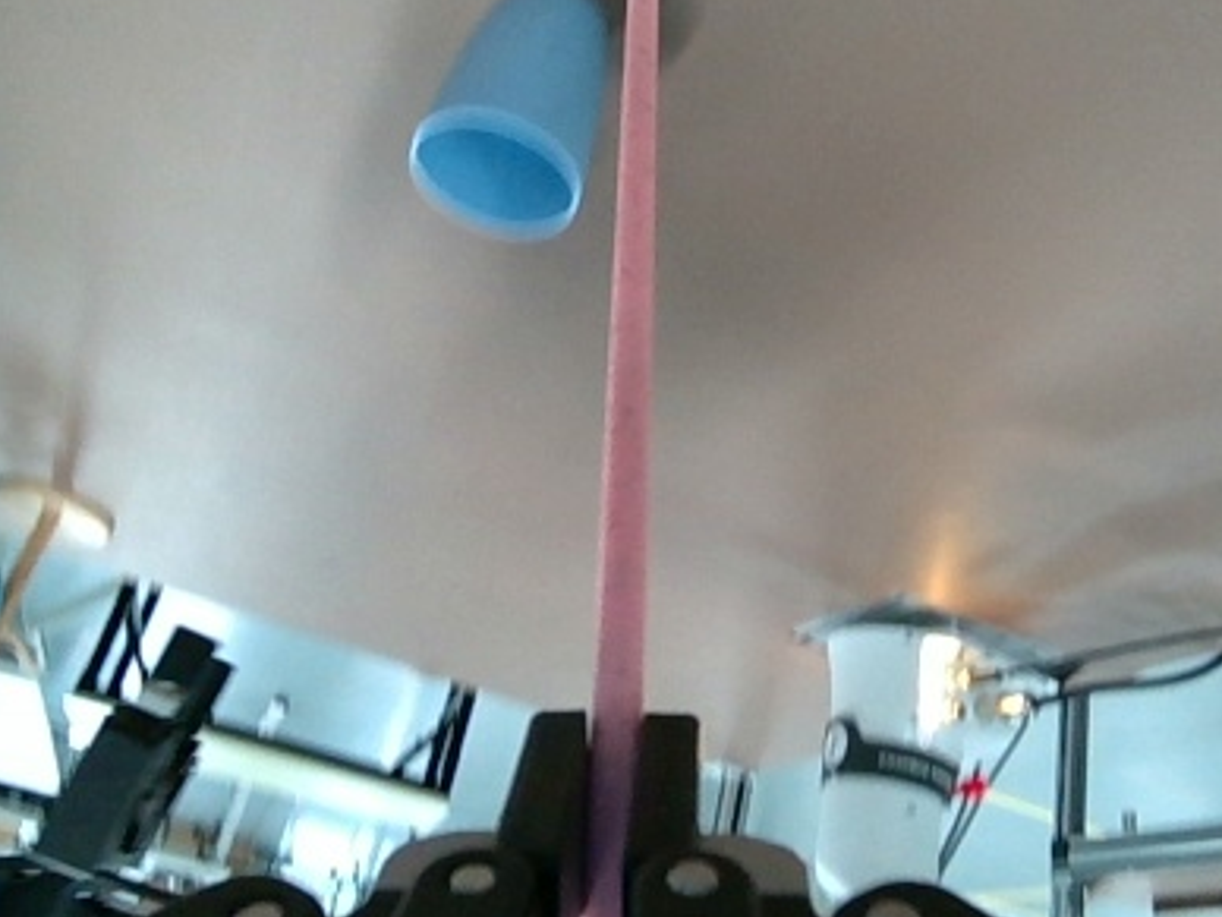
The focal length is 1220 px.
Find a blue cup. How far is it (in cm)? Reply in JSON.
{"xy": [527, 118], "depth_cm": 52.7}
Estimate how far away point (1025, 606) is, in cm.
109.7
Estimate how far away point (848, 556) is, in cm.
107.6
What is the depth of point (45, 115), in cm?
75.0
